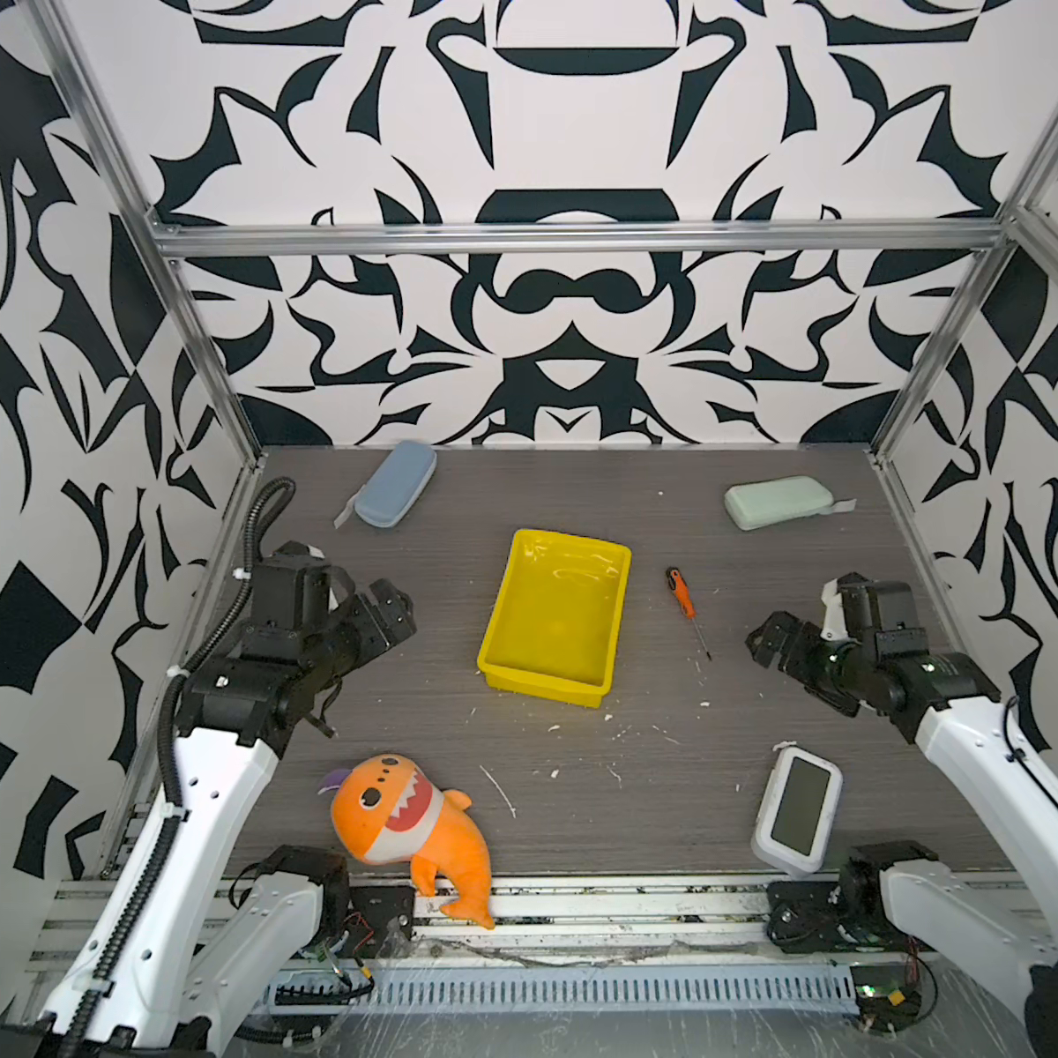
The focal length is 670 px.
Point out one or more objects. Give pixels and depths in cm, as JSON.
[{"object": "white tablet device", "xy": [800, 794], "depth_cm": 80.3}]
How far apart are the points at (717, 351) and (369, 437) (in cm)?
65.3
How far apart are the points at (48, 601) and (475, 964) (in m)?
0.647
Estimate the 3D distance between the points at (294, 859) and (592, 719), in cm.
40.5
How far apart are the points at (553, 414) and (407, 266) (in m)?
0.368
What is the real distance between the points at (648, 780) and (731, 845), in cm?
12.0
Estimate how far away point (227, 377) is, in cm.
115.0
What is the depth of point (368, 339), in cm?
110.7
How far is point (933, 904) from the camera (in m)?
0.581
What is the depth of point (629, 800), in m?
0.847
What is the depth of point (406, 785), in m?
0.776
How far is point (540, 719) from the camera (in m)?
0.912
